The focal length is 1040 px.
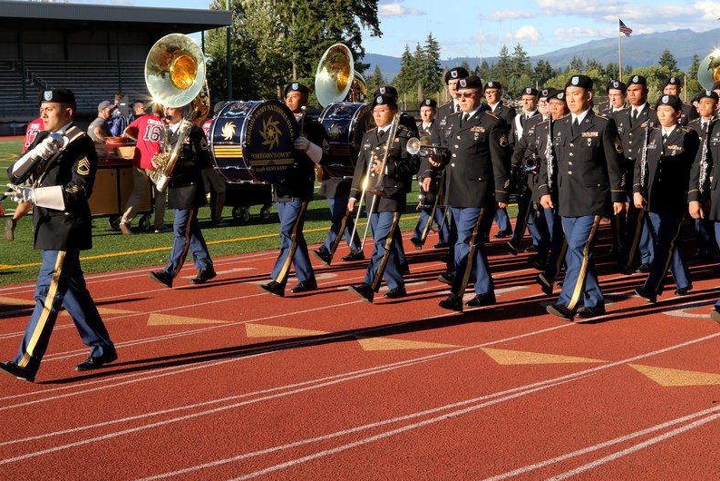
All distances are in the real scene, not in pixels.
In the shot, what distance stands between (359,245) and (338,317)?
3.66m

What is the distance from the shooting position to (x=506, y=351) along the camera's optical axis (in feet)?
24.6

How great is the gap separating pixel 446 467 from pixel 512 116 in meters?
8.55

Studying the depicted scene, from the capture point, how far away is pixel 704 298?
9623 mm

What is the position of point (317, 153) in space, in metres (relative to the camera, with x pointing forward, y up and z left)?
(9.96, 0.83, 0.40)

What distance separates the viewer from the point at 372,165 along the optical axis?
954 centimetres

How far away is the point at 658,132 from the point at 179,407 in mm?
6032

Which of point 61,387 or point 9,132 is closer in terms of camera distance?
point 61,387

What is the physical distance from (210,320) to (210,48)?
5690cm

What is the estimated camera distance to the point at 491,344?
7.76 meters

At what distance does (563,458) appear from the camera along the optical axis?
519 centimetres

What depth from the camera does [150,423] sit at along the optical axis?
591 centimetres

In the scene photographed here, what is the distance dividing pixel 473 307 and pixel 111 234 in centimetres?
721

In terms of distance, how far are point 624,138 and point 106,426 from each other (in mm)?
7736

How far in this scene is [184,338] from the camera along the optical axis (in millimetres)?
8117

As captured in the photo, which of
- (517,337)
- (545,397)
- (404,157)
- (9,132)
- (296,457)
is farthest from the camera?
(9,132)

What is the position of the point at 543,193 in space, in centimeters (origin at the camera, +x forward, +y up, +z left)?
(911, 41, -161)

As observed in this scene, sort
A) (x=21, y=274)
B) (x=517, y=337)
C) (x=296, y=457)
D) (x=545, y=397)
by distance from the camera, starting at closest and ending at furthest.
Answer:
(x=296, y=457) < (x=545, y=397) < (x=517, y=337) < (x=21, y=274)

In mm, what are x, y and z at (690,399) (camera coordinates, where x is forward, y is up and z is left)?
(6180, -943, -1960)

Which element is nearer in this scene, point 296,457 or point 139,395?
point 296,457

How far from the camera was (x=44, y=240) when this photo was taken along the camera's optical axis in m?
6.89

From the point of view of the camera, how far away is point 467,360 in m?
7.24

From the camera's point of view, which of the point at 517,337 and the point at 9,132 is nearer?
the point at 517,337
